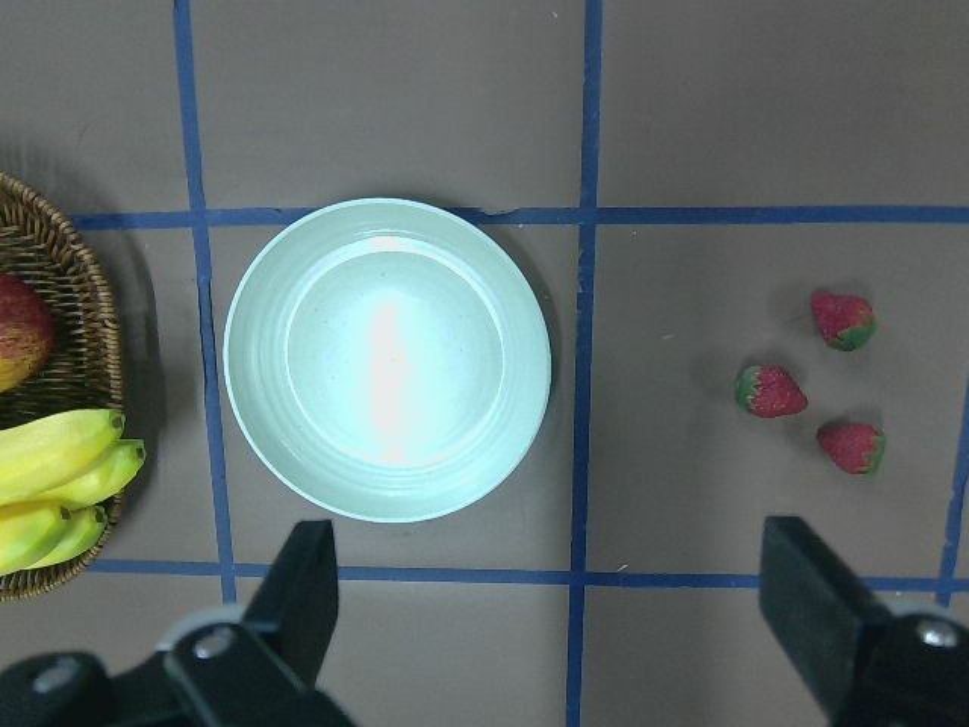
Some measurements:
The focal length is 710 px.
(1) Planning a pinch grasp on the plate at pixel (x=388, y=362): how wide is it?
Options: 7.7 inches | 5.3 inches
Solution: 7.7 inches
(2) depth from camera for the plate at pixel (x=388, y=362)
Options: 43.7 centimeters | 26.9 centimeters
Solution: 43.7 centimeters
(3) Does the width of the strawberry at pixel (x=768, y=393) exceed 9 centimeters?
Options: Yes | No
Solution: No
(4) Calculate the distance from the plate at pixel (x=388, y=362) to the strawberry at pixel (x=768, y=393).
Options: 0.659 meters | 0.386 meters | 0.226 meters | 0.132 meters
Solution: 0.226 meters
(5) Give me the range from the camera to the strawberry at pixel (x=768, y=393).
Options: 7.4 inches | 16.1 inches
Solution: 16.1 inches
